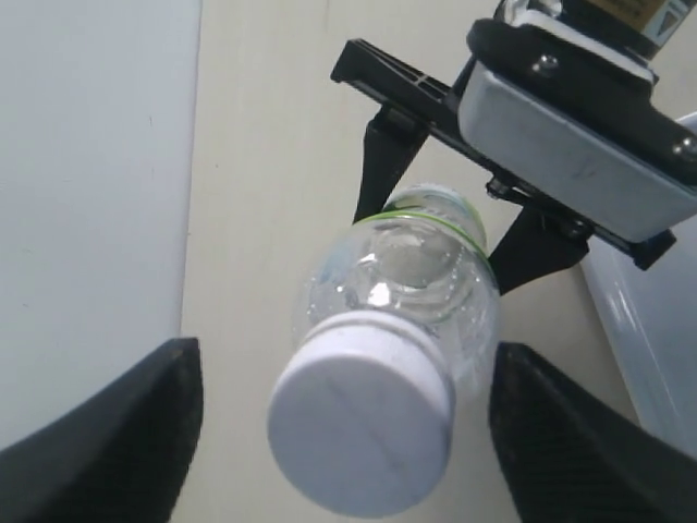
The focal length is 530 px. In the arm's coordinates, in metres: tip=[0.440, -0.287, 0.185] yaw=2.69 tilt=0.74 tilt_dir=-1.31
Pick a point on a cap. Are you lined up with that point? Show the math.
Cap: pixel (359, 430)
Where the gripper would land if lowered straight down: (353, 380)
Error right in the picture ≈ 0.010 m
Error up in the picture ≈ -0.007 m
Picture right, in the arm's axes = (cos(yaw), sin(yaw)) = (cos(2.69), sin(2.69)) = (-0.900, 0.436)
Picture up, in the arm's axes = (-sin(yaw), cos(yaw)) = (-0.436, -0.900)
Move = error right × picture right + error up × picture up = 0.010 × (-0.900, 0.436) + (-0.007) × (-0.436, -0.900) = (-0.006, 0.011) m
Target = tip + move = (0.440, -0.287) + (-0.006, 0.011) = (0.434, -0.276) m
Distance to move = √((-0.006)² + 0.011²) = 0.013 m
Lined up (within 0.02 m)? 0.013 < 0.02, so yes
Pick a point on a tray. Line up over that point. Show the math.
Tray: pixel (653, 327)
Where the gripper would land if lowered straight down: (353, 380)
Error right in the picture ≈ 0.054 m
Error up in the picture ≈ 0.014 m
Picture right, in the arm's axes = (cos(yaw), sin(yaw)) = (cos(2.69), sin(2.69)) = (-0.900, 0.436)
Picture up, in the arm's axes = (-sin(yaw), cos(yaw)) = (-0.436, -0.900)
Move = error right × picture right + error up × picture up = 0.054 × (-0.900, 0.436) + 0.014 × (-0.436, -0.900) = (-0.055, 0.011) m
Target = tip + move = (0.440, -0.287) + (-0.055, 0.011) = (0.385, -0.276) m
Distance to move = √((-0.055)² + 0.011²) = 0.056 m
Lined up before the move (within 0.02 m)? 0.056 ≥ 0.02, so no
